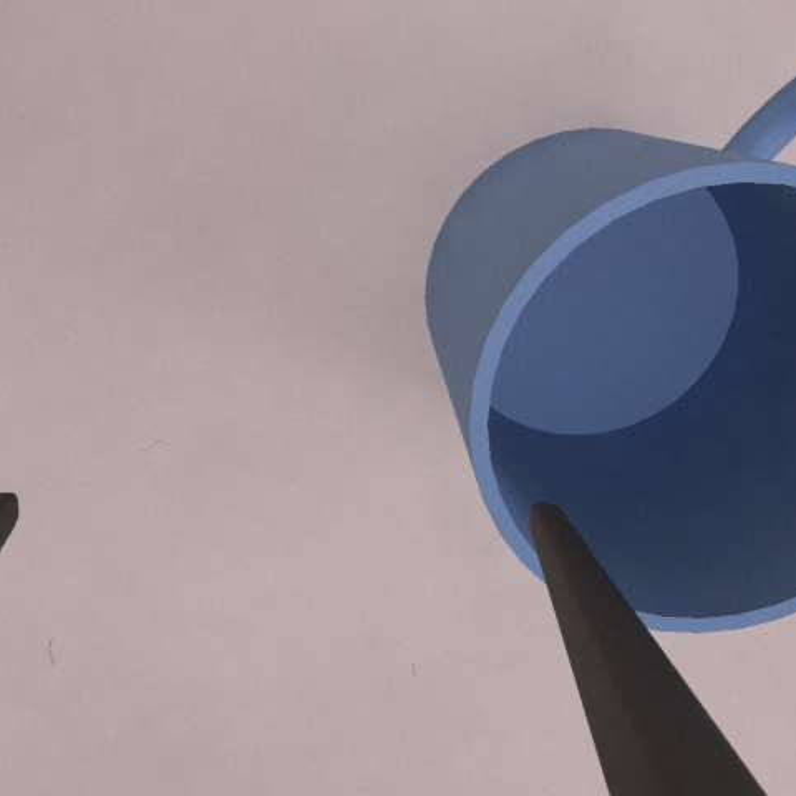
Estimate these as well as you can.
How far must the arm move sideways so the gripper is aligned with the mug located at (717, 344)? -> right 4.1 in
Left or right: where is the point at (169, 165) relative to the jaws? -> left
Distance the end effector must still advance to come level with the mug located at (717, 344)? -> 4.9 in
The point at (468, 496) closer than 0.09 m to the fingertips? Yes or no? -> no
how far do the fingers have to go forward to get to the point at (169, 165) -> 5.0 in
